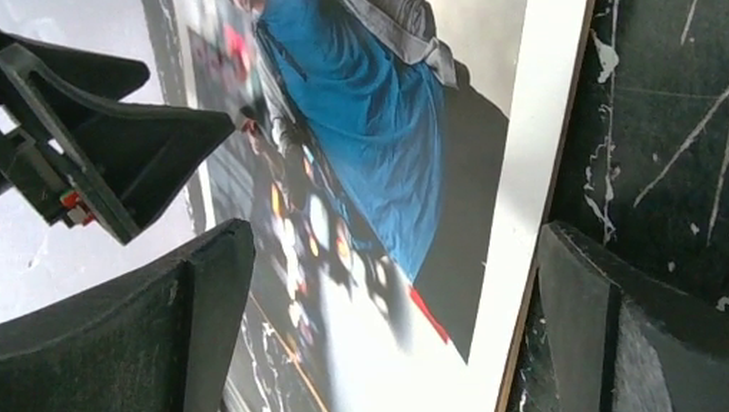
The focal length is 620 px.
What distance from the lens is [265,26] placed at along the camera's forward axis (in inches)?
10.46

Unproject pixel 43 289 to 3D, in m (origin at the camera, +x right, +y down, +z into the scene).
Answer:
(-0.270, 0.070, 0.558)

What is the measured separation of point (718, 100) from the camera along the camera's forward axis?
103 mm

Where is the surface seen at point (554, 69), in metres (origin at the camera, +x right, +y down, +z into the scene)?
(0.042, -0.030, 0.131)

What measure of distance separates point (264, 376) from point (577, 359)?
40.0 centimetres

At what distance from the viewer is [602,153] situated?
5.12 inches

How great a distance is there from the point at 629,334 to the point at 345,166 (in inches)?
6.54

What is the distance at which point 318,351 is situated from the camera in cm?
33.6

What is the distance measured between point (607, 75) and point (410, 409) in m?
0.174

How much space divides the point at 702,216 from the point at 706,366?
0.062 meters

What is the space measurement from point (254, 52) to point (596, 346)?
0.749ft

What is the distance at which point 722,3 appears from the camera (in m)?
0.096

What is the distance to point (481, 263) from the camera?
7.05 inches

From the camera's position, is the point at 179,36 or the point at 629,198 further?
the point at 179,36

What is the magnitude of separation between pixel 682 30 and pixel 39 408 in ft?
0.362

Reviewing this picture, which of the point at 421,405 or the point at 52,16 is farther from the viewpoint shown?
the point at 52,16

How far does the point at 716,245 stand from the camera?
0.113m

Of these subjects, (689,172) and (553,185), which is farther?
(553,185)

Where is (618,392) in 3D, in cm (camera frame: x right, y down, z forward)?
(3.7, 2.7, 8.9)

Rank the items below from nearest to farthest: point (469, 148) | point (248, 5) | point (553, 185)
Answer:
point (553, 185) < point (469, 148) < point (248, 5)

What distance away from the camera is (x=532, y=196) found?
0.495 feet

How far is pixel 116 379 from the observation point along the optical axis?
0.282 ft

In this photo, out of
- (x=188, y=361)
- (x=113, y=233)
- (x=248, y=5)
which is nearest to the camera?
(x=188, y=361)
